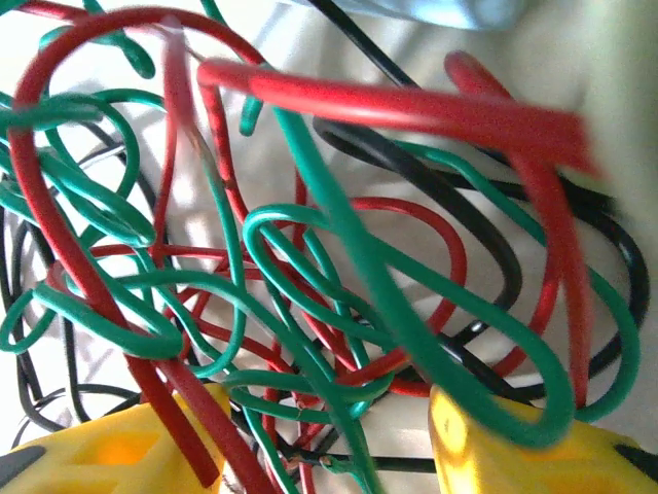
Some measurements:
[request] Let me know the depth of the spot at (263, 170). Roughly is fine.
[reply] The camera is 12 centimeters from the spot at (263, 170).
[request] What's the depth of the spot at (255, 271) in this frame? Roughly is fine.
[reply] 12 centimeters or so.
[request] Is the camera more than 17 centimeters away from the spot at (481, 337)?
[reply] No.
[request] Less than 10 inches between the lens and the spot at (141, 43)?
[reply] Yes.
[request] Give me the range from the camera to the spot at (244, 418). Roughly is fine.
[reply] The spot at (244, 418) sits about 12 centimeters away.
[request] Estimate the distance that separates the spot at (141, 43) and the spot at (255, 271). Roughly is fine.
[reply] They're about 9 centimeters apart.
